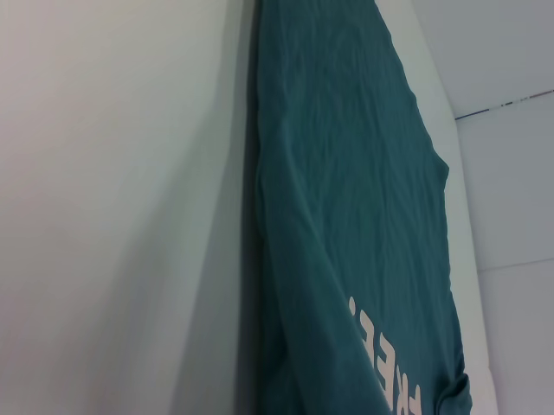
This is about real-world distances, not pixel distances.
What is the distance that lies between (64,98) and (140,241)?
0.057 metres

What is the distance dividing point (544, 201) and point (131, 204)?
97.4cm

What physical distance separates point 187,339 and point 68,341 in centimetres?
5.8

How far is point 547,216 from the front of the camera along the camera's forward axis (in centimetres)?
97.7

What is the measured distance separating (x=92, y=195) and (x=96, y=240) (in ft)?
0.052

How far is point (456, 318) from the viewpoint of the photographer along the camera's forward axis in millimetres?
658

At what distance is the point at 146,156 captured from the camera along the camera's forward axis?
21.3 centimetres

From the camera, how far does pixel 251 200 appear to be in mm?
283

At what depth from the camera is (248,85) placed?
30.9 centimetres

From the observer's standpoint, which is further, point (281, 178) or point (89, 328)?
point (281, 178)

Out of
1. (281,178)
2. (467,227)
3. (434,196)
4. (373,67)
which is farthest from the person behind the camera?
(467,227)

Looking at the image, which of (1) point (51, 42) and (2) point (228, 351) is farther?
(2) point (228, 351)

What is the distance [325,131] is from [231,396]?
23.4 cm

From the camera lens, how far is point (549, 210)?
980 mm

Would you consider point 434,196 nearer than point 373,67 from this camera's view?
No

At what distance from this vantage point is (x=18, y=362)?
145mm

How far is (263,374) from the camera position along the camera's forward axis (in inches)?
9.88

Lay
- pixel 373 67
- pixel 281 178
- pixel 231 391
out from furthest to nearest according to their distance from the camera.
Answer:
pixel 373 67
pixel 281 178
pixel 231 391

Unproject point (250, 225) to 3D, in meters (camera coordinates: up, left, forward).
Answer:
(-0.007, 0.011, 0.275)

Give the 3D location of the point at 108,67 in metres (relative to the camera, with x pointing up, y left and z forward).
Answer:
(0.056, 0.063, 0.205)

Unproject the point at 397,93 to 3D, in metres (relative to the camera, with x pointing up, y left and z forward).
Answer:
(0.150, -0.161, 0.676)

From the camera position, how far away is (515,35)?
3.312 ft
